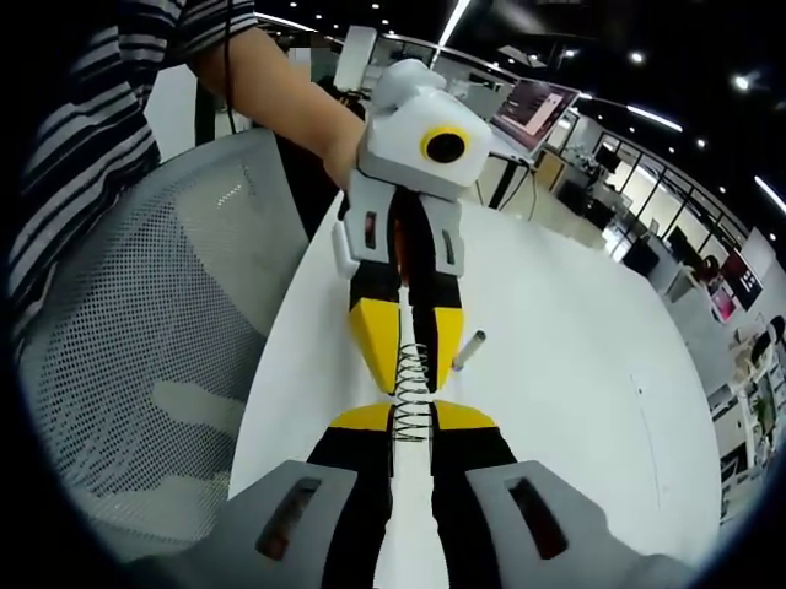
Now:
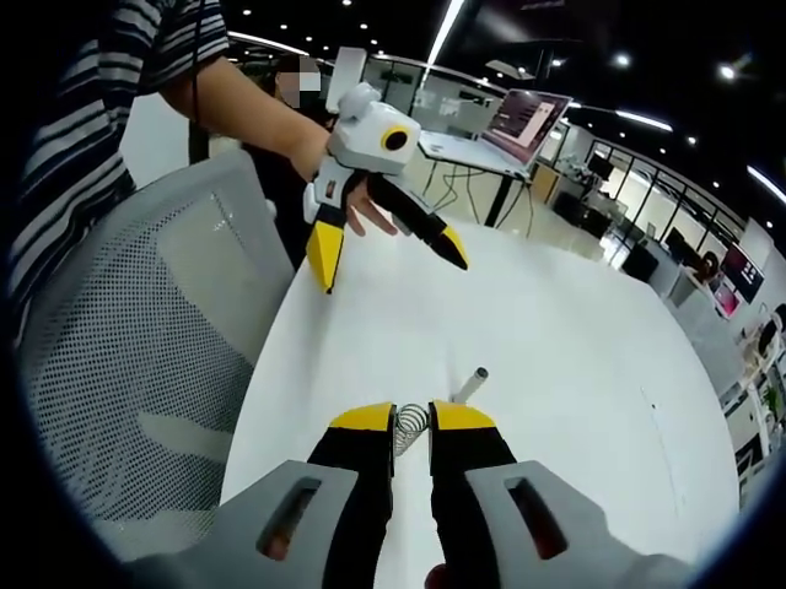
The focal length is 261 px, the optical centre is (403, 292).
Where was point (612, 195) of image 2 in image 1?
[617, 188]
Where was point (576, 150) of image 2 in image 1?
[584, 140]
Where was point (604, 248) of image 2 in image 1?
[606, 239]
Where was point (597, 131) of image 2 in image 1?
[606, 124]
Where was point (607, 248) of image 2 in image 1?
[609, 240]
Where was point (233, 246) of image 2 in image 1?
[251, 218]
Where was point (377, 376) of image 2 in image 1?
hidden
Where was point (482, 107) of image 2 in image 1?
[491, 91]
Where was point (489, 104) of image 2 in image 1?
[499, 89]
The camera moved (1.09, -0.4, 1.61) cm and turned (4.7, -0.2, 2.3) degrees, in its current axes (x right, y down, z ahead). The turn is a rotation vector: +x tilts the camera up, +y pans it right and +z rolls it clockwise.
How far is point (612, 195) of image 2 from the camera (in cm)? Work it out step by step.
In image 1: (617, 188)
Lens distortion: too large to triangulate
Depth ≈ 407.1 cm
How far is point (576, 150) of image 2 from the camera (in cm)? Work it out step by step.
In image 1: (584, 140)
Lens distortion: too large to triangulate
Depth ≈ 445.6 cm
